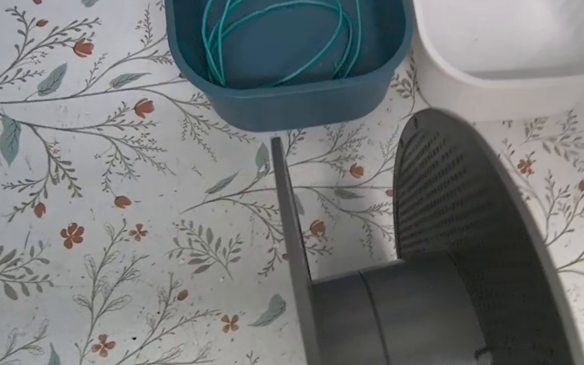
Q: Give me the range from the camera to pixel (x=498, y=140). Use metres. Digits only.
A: 0.333
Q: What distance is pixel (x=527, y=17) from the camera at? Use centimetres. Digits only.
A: 37.3
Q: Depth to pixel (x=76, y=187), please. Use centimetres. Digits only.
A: 35.0
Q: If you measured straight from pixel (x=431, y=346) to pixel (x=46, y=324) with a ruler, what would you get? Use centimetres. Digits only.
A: 28.1
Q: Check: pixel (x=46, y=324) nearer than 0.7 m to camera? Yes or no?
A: yes
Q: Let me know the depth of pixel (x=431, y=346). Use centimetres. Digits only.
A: 12.6
